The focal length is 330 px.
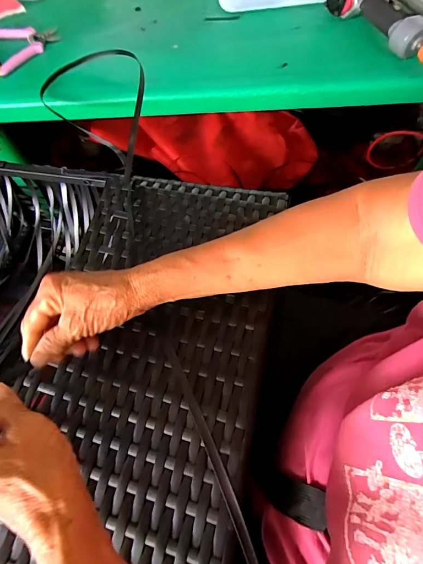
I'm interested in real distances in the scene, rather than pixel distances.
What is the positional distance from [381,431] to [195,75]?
1.806 feet

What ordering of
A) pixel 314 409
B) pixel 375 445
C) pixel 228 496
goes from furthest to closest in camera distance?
pixel 314 409 > pixel 228 496 > pixel 375 445

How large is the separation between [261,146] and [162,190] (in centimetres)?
60.8

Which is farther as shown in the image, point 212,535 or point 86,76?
point 86,76

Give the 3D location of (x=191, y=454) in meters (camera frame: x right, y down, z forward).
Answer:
(-0.018, 0.150, 0.302)

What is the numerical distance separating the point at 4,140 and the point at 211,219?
0.59m

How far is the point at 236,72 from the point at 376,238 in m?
0.41

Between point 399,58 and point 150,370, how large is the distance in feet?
2.02

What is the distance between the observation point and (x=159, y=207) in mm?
412

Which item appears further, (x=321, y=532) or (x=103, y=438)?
(x=103, y=438)

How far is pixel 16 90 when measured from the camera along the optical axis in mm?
554

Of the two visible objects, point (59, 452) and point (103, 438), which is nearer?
point (59, 452)

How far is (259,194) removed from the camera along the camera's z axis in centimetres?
40.9

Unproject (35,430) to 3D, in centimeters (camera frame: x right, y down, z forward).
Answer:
(-11.9, 9.9, 23.0)

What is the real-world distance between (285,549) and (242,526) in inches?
3.05

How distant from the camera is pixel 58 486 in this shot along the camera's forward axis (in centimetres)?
21.4

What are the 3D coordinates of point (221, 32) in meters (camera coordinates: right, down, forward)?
(0.018, -0.459, 0.576)

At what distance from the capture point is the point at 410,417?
189mm

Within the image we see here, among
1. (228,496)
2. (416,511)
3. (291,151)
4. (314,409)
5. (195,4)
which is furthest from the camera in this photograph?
(291,151)

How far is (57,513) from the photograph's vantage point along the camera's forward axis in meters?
0.20

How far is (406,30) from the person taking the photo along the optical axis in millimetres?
495

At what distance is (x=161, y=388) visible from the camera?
328mm

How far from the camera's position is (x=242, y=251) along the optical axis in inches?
11.29
